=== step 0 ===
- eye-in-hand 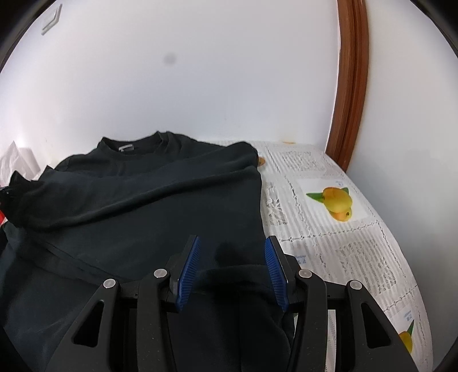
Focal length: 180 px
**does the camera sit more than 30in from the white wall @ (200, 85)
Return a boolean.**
false

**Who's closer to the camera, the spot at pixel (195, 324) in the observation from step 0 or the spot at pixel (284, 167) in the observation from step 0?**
the spot at pixel (195, 324) in the observation from step 0

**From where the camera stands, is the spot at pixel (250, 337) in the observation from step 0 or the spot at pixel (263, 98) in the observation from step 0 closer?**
the spot at pixel (250, 337) in the observation from step 0

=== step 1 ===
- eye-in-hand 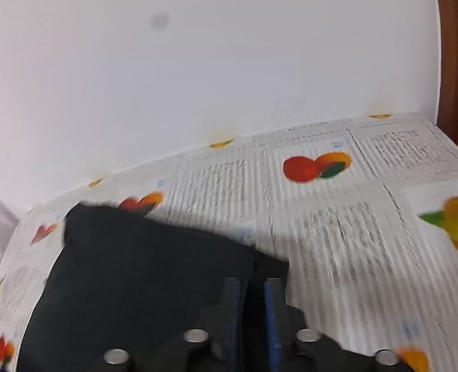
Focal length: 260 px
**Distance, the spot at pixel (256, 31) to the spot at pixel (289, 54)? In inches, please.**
roughly 2in

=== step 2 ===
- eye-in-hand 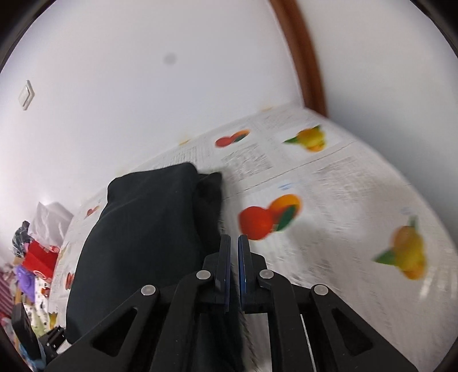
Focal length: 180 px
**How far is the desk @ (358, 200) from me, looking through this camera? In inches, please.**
roughly 7in

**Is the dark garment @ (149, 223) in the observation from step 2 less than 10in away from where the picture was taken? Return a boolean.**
true

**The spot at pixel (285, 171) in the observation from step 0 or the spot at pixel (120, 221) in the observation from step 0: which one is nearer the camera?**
the spot at pixel (120, 221) in the observation from step 0

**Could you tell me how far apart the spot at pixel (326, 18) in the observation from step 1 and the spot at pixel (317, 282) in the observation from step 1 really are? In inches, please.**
roughly 12in

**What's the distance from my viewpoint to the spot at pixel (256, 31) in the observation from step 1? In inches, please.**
roughly 11in

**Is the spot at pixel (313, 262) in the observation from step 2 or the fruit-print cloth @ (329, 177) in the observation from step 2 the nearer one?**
the spot at pixel (313, 262) in the observation from step 2

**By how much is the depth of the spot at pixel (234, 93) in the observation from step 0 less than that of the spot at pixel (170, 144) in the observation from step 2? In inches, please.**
6in

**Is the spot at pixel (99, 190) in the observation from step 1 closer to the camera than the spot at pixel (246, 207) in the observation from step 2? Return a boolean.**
false

